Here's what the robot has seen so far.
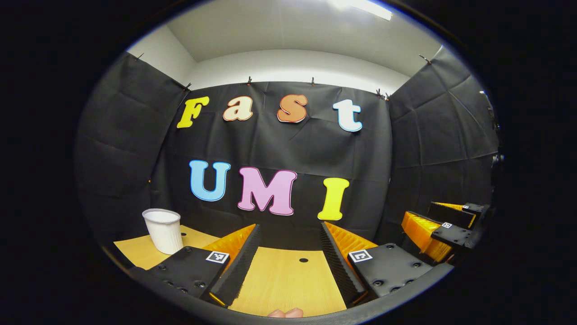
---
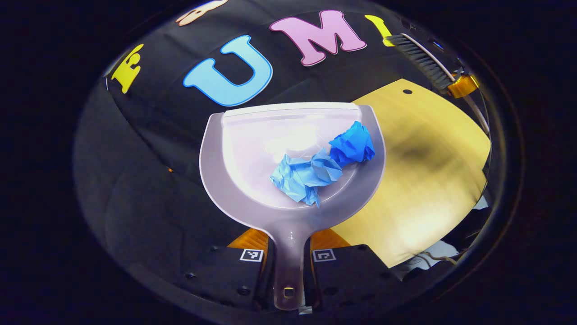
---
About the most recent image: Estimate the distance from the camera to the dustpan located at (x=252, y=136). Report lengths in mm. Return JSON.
{"value_mm": 160}
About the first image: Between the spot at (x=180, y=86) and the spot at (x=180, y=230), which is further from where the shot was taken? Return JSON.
{"value": "spot at (x=180, y=86)"}
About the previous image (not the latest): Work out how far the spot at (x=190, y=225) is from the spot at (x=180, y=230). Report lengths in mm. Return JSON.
{"value_mm": 357}
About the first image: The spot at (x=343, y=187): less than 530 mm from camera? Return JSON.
{"value": false}
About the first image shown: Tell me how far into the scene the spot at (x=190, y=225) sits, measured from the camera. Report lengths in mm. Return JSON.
{"value_mm": 840}
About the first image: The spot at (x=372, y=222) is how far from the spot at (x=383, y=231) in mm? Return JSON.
{"value_mm": 112}
